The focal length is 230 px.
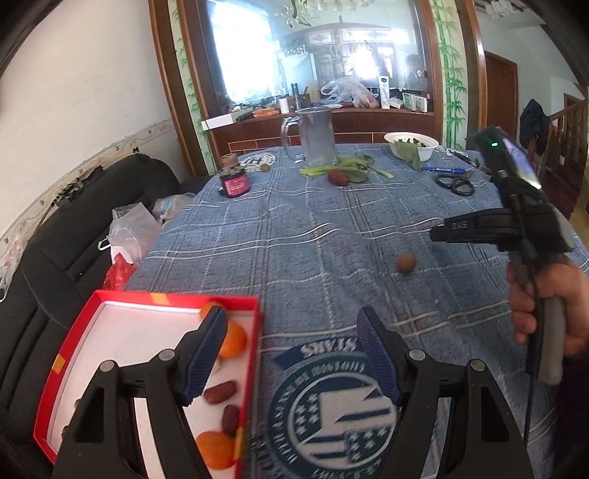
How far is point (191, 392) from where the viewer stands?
0.203 feet

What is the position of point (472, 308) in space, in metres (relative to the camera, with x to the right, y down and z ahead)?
(0.195, 0.064, 0.182)

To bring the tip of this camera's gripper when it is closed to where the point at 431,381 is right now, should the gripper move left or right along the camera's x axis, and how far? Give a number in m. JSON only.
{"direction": "right", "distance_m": 0.047}

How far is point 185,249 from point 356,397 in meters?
0.318

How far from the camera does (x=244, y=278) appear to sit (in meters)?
0.276

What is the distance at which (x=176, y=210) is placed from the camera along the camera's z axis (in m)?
0.916

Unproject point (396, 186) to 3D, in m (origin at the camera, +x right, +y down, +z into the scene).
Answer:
(0.204, -0.122, 0.399)

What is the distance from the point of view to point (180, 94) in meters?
1.086

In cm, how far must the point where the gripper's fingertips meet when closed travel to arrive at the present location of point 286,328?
9.3

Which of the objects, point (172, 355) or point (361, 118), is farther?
point (361, 118)

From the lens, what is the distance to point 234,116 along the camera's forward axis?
38.99 inches

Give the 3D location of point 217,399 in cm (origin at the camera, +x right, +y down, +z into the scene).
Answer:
(-6.0, 12.1, 14.8)

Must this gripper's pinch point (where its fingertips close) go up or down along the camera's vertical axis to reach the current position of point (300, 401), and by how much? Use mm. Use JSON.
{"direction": "down", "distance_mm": 89}

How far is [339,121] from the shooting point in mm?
880

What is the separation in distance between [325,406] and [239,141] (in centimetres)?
124.8

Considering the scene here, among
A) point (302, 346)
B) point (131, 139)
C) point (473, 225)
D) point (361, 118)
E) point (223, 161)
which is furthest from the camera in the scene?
point (131, 139)

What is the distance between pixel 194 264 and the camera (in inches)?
12.30

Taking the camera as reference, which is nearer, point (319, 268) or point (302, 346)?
point (302, 346)

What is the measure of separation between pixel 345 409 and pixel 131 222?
2.607 ft

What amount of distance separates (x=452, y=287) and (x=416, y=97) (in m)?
0.941

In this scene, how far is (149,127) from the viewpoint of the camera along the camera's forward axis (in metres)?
1.175

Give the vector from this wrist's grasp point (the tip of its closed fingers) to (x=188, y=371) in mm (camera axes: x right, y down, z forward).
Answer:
(-36, 8, -65)

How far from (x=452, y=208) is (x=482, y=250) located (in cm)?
11.1

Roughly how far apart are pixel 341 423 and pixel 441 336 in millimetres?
120

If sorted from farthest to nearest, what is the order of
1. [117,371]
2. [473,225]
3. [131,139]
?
1. [131,139]
2. [473,225]
3. [117,371]

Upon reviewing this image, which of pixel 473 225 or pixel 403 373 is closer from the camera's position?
pixel 403 373

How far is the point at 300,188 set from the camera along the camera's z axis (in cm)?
44.1
